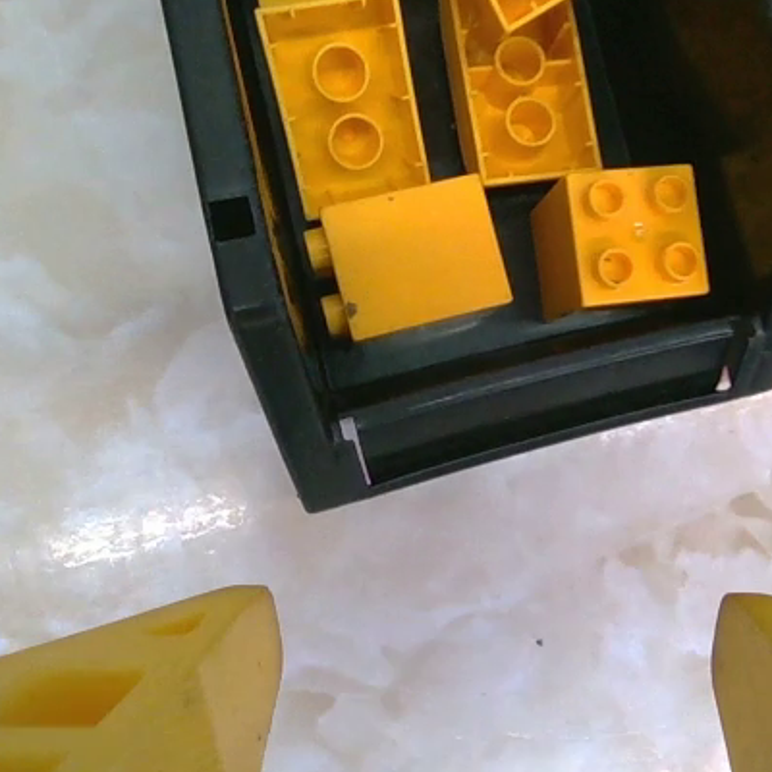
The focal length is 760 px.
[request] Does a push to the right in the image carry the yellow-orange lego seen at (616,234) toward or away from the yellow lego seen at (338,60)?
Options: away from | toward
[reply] away from
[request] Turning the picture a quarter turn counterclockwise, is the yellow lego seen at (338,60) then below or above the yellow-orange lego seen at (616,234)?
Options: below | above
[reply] below
